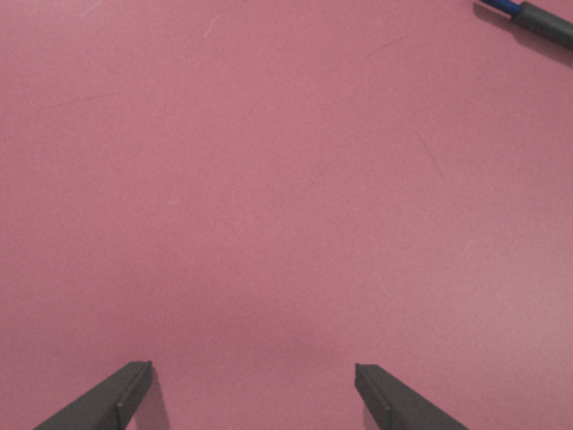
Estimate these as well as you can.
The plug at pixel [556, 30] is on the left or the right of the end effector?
right
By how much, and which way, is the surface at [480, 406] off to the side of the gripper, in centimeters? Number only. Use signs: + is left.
-8.0
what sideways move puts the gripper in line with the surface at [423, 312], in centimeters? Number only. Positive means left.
-5.9
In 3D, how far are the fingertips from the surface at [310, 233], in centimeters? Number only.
4.9
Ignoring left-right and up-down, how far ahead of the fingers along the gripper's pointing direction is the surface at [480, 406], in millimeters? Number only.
19
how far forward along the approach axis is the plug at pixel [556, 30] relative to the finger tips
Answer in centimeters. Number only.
2.4
